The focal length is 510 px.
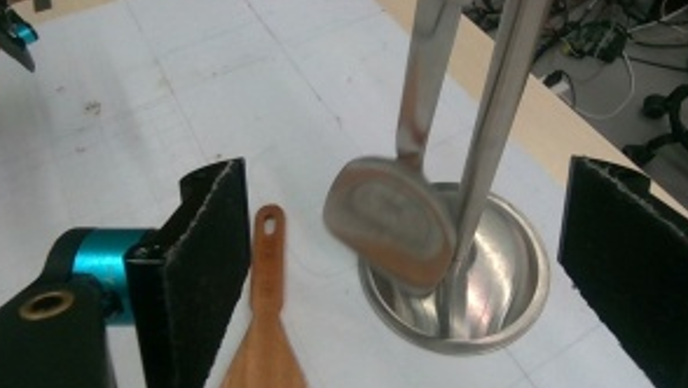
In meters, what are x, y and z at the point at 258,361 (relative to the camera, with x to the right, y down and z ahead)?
(-0.058, 0.115, 0.356)

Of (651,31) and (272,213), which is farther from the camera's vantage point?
(651,31)

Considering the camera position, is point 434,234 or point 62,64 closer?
point 434,234

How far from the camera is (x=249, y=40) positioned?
56.5cm

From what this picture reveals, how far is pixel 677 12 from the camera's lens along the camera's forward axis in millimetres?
1470

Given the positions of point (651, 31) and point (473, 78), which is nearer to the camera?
point (473, 78)

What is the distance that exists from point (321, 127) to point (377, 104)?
0.203 ft

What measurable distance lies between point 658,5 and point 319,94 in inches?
55.58

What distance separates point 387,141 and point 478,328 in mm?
189

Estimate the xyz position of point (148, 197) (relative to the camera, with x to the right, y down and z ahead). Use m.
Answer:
(-0.172, 0.003, 0.452)

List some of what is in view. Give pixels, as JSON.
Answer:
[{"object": "steel spoon", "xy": [389, 218]}]

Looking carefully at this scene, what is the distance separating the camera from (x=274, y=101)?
0.510 m

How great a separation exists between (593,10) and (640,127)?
46.5cm

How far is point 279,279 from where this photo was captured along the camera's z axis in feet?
1.284

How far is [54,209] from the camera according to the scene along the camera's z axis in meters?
0.450

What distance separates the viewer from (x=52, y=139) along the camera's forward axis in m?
0.497

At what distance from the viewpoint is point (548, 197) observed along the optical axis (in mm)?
426

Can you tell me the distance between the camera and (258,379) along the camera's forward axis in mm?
348
